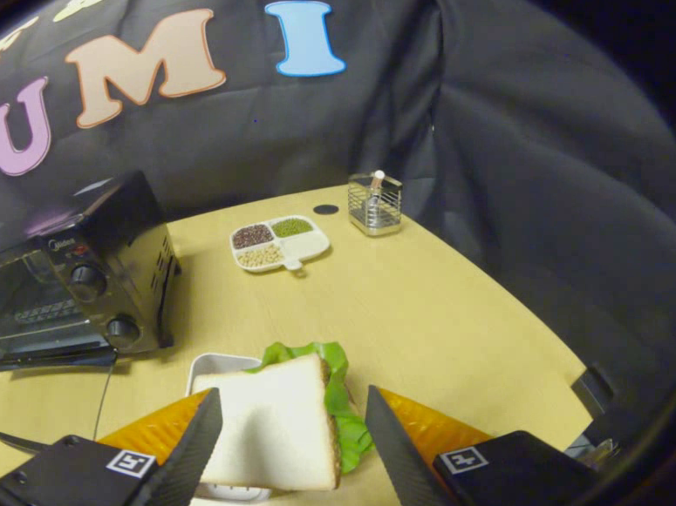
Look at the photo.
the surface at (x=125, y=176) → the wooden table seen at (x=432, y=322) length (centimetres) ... 46.3
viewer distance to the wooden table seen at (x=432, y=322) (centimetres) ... 31.9
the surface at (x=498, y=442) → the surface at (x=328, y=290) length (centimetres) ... 31.3
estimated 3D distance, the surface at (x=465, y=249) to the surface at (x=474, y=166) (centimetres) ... 30.1
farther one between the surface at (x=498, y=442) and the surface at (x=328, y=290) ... surface at (x=328, y=290)
